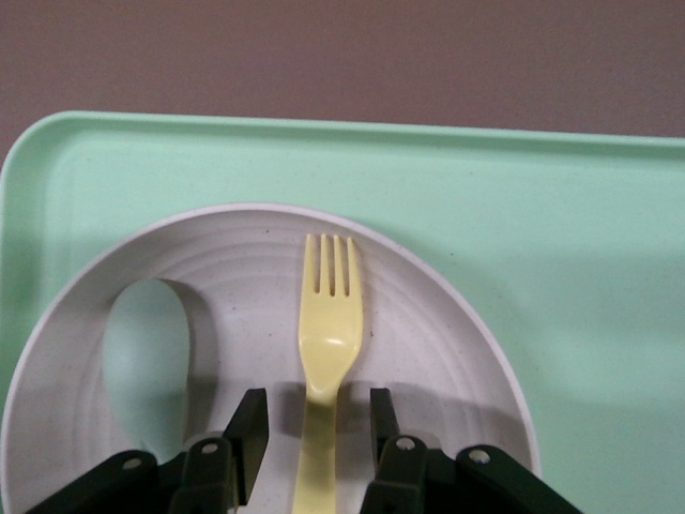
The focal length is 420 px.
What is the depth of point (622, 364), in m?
0.156
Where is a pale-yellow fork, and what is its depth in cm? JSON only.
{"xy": [330, 322], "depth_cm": 15.5}
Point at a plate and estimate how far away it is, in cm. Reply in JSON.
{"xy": [428, 322], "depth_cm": 15.4}
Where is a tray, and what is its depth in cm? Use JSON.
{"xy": [557, 205], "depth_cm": 15.9}
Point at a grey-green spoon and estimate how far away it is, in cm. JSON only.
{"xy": [151, 354], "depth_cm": 15.6}
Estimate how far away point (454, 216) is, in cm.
16.3
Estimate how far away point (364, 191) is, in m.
0.168
